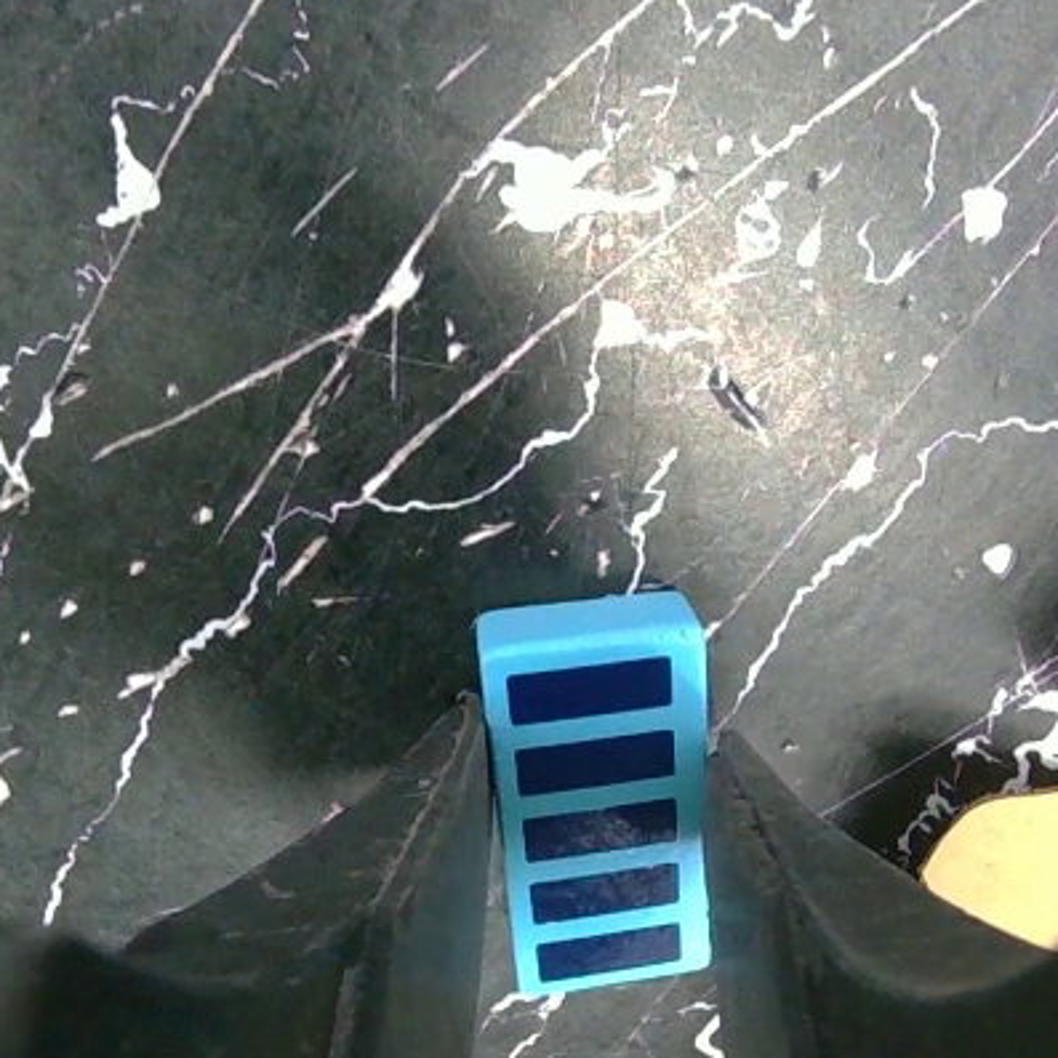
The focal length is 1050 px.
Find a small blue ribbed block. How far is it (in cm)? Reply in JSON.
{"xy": [598, 680], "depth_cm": 13.5}
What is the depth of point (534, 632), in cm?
13.6
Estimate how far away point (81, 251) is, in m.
0.118
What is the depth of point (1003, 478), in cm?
14.8
